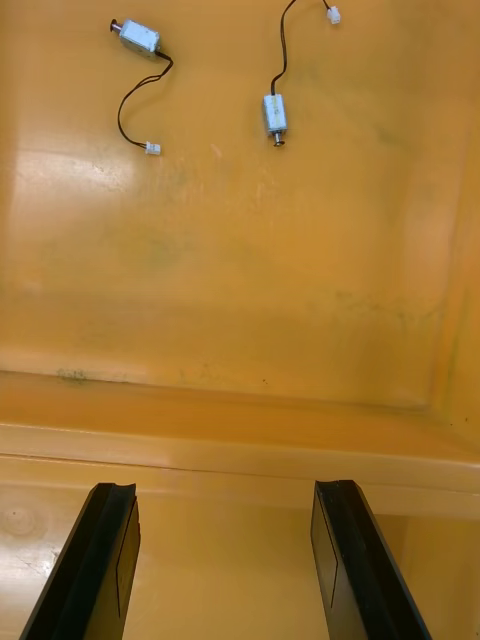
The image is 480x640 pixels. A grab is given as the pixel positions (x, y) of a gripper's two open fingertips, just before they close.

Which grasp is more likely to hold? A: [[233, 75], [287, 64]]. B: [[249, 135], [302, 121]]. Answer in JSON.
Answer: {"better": "B", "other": "misses"}

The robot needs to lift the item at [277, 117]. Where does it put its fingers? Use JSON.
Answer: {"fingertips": [[246, 127], [301, 119]]}

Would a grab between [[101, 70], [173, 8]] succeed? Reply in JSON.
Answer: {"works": true}

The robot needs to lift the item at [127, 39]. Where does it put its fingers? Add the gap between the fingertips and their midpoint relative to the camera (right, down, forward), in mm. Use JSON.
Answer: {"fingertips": [[123, 67], [148, 13]], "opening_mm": 33, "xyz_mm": [-54, -154, 223]}

